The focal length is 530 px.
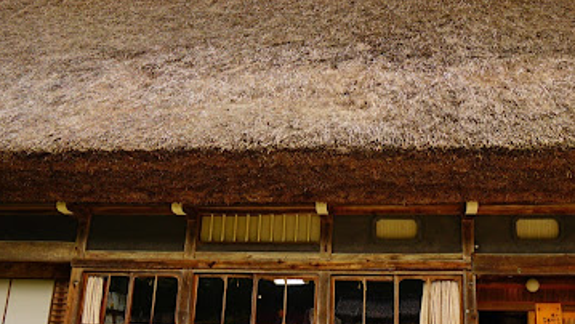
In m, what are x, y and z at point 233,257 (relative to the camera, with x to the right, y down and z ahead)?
(-0.58, 1.09, 6.12)

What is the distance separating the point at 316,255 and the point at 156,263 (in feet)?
6.10

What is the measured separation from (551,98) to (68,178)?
480 cm

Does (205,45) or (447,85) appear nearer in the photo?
(447,85)

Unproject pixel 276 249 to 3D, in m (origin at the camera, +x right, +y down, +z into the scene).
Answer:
(-0.09, 1.00, 6.07)

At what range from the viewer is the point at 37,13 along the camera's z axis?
8.96m

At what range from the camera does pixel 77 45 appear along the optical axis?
7.65 metres

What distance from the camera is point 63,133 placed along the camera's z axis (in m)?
5.50

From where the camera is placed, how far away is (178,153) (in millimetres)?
5015

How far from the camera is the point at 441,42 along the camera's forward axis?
242 inches

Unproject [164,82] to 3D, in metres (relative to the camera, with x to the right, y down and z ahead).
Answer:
(-1.33, -0.87, 6.30)

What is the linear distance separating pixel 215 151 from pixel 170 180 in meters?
0.75

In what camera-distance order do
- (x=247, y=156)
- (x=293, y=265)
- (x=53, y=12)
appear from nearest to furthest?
1. (x=247, y=156)
2. (x=293, y=265)
3. (x=53, y=12)

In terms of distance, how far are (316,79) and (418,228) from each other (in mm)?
1977

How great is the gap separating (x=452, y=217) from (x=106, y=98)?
3.96m

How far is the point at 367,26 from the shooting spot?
22.4ft

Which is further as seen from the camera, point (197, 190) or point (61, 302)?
point (61, 302)

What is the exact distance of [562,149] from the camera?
4223 millimetres

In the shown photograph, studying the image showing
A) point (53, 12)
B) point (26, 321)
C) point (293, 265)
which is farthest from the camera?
point (53, 12)

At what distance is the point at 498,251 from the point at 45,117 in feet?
16.2

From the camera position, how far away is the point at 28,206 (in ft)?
22.2

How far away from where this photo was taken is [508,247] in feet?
18.0

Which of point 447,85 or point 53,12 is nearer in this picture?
point 447,85
